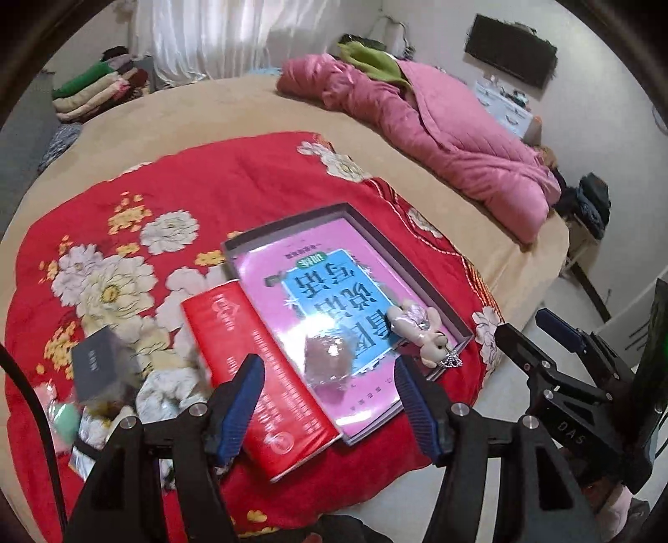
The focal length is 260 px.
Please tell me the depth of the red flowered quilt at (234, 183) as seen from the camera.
17.9 in
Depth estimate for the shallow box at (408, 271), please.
14.8 in
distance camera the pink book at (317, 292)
13.6 in
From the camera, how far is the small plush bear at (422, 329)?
12.1 in
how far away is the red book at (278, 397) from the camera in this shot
7.4 in
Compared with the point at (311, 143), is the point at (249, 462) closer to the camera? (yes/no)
yes
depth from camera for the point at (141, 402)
7.7 in
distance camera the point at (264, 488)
7.8 in
